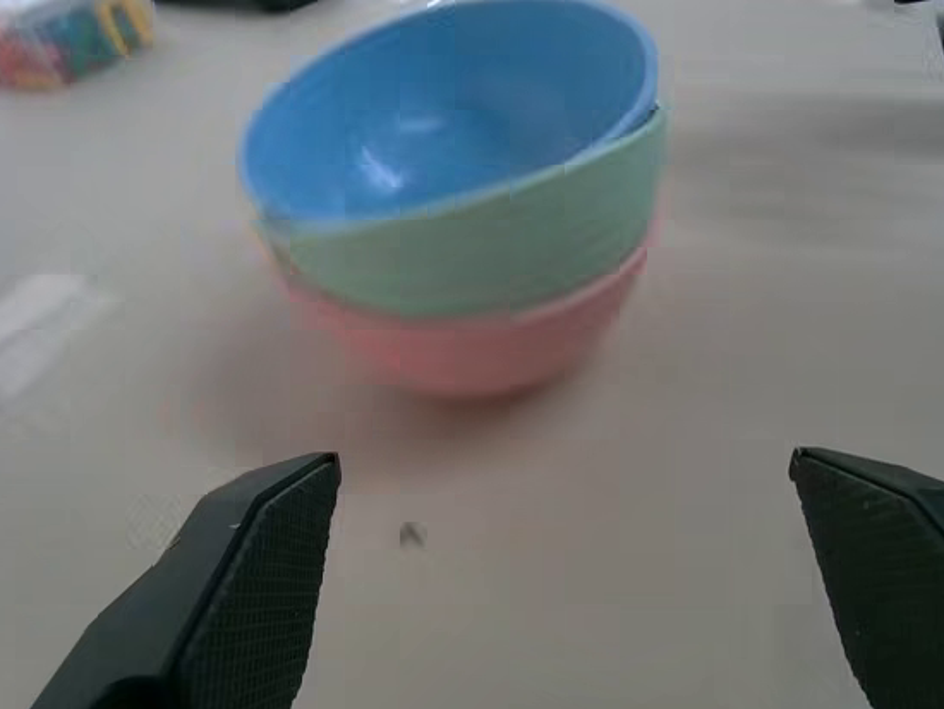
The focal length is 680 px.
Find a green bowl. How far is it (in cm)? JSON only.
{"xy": [495, 232], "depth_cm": 16.8}
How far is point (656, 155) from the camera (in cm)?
19.6
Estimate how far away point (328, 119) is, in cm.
24.9
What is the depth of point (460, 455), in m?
0.224
